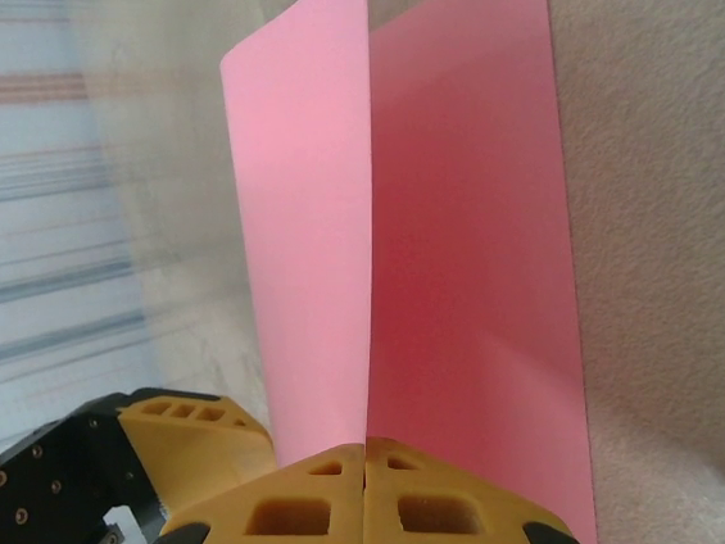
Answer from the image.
A straight line from the surface at [558, 503] to the surface at [413, 293] would be 0.06 m long.
The camera is separated from the surface at [558, 503] by 0.11 m.
In this image, the depth of the surface at [440, 403] is roughly 0.14 m.
Comparing the surface at [714, 492] with the surface at [95, 352], the nearer to the camera is the surface at [714, 492].
The actual distance between the surface at [692, 463] and the surface at [95, 352] is close to 0.70 m.
Weighing the surface at [413, 293] against the surface at [692, 463] for camera distance, the nearer is the surface at [692, 463].
